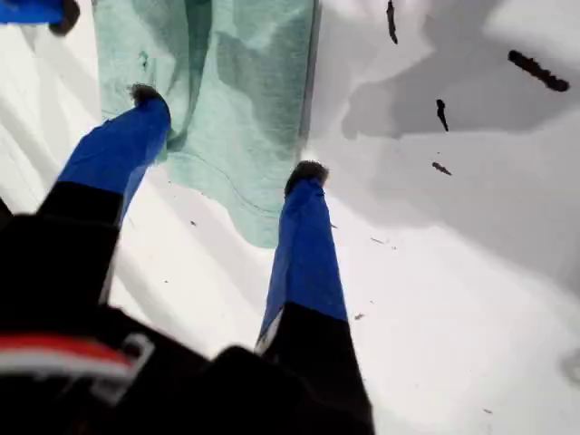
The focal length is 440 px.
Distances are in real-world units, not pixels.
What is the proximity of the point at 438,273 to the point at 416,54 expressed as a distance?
9.1 centimetres

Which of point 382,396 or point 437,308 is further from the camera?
point 382,396

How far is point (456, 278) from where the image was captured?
18.8cm

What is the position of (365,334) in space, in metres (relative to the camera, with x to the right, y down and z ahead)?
(0.044, 0.065, 0.248)

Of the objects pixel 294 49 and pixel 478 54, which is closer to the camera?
pixel 478 54

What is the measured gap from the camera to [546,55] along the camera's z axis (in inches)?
5.06

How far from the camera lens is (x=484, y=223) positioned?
16.7 centimetres

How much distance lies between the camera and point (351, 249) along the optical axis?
0.739 feet

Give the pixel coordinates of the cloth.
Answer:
[245,82]

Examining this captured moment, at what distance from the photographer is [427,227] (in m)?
0.186

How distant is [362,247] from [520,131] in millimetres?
94

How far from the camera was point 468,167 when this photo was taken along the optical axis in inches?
6.33

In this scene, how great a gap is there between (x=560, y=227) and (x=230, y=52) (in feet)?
0.525

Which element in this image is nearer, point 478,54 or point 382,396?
point 478,54

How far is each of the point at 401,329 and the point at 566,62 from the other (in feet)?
0.471

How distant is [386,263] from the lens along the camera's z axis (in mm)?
212

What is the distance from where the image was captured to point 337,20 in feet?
0.564

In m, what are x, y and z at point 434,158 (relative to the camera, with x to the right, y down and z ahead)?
(0.056, -0.023, 0.169)
